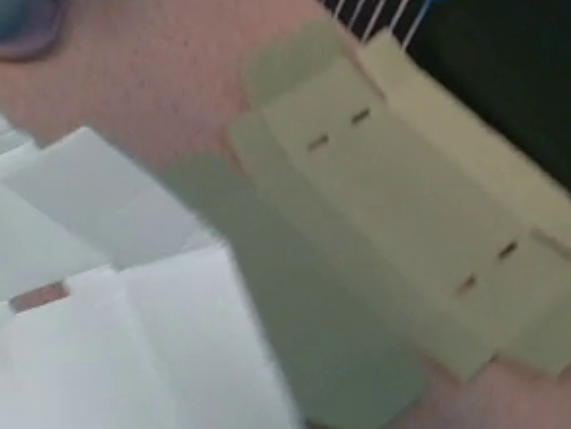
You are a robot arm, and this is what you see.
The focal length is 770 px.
The spot at (x=458, y=44) has a depth from the camera of 24 inches.
The spot at (x=471, y=371) has a depth from the camera of 19 inches.
The spot at (x=415, y=159) has a depth from the camera of 23 inches.
The spot at (x=538, y=79) has a depth from the camera of 22 inches.
The spot at (x=171, y=412) has a depth from the camera of 8 inches.
The spot at (x=55, y=345) has a depth from the camera of 8 inches.
From the viewpoint of this photo, the spot at (x=532, y=179) is 23 inches away.
The 3D distance between the spot at (x=471, y=371) and the spot at (x=55, y=345) comes to 13 inches.
